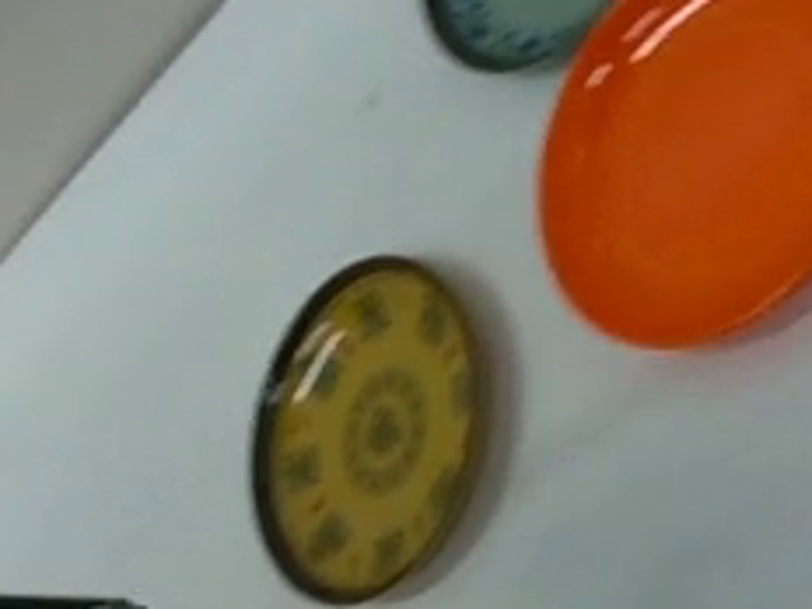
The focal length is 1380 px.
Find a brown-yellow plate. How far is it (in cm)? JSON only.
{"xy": [369, 414], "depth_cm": 59.5}
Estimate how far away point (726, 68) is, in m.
0.49
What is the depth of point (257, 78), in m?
0.71
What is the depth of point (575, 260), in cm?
51.5
